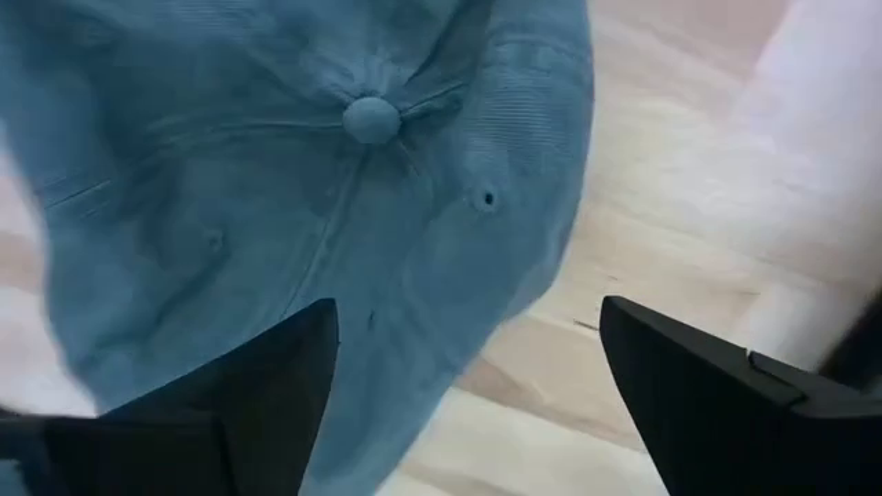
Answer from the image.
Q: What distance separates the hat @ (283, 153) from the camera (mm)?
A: Around 164 mm
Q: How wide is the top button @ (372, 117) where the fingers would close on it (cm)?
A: Around 1.7 cm
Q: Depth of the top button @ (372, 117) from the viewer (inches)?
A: Around 6.1 in
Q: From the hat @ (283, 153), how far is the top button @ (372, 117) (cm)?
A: Around 3.7 cm
